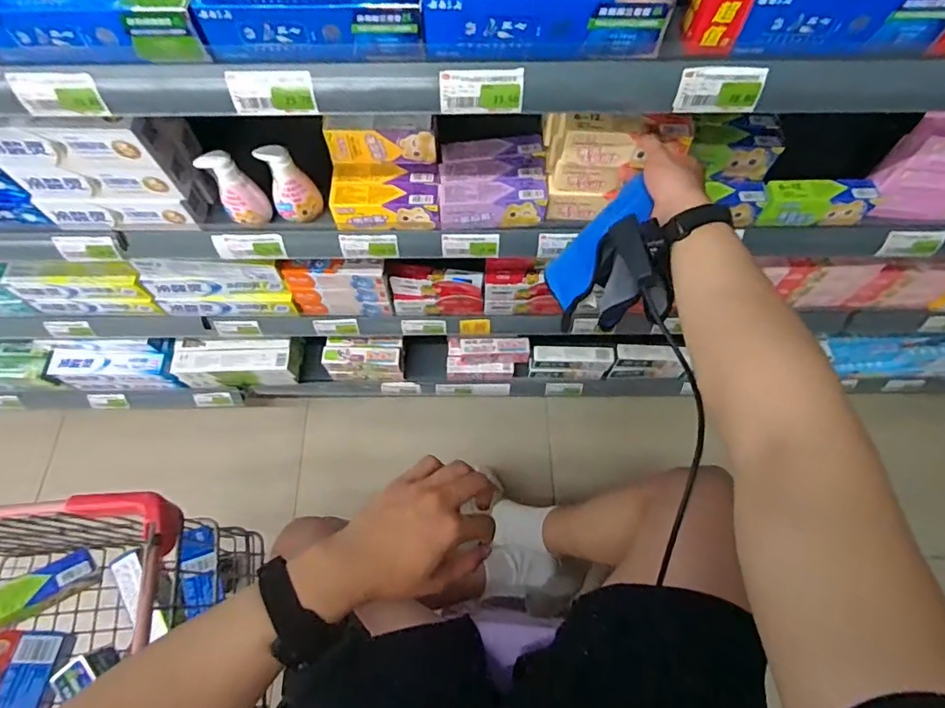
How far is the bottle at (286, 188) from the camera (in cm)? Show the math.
Edge pixels: (273, 145), (307, 222)
Actual size ≈ 11.0 cm
Size in pixels = √((307 - 273)² + (222 - 145)²) = 84 px
Focal length ≈ 510 px
Distance from the camera = focal length × actual size / size in pixels = 510 × 11.0 / 84 = 66.8 cm
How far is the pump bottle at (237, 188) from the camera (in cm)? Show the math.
Edge pixels: (210, 151), (262, 225)
Actual size ≈ 11.6 cm
Size in pixels = √((262 - 210)² + (225 - 151)²) = 90 px
Distance from the camera = focal length × actual size / size in pixels = 510 × 11.6 / 90 = 65.7 cm
